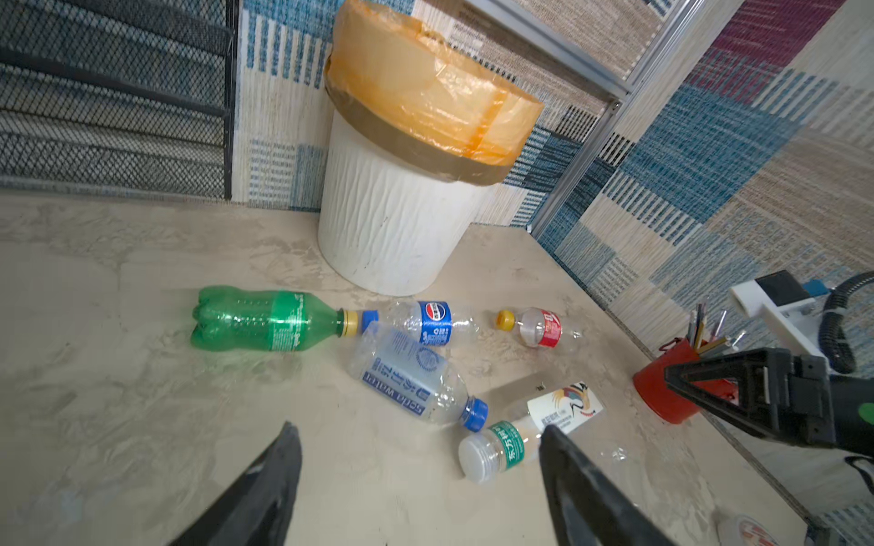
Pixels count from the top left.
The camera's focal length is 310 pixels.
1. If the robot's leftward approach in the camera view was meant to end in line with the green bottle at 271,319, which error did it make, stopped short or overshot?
stopped short
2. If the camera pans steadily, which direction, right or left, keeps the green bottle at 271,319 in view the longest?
left
